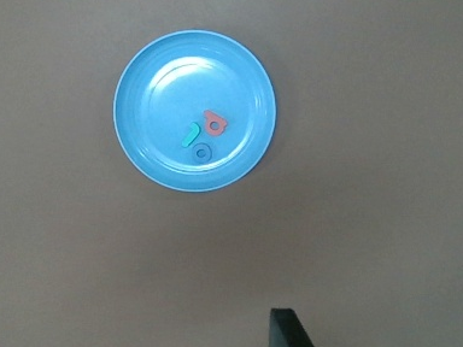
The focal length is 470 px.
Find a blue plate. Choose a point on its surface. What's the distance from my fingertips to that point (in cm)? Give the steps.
Where the fingertips would meet: pixel (133, 318), depth ≈ 16.4 cm
Blue plate: pixel (195, 110), depth ≈ 58.6 cm
Forward = object depth - fingertip depth = 58.6 - 16.4 = 42.2 cm
Right of the fingertips ≈ 5.2 cm
Down from the fingertips ≈ -10.3 cm
Straight-line distance = sqrt(forward^2 + right^2 + down^2) = sqrt(42.2^2 + 5.2^2 + (-10.3)^2) = 43.7 cm
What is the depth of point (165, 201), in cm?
61.3
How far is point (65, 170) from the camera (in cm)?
62.0
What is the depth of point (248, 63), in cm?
55.9
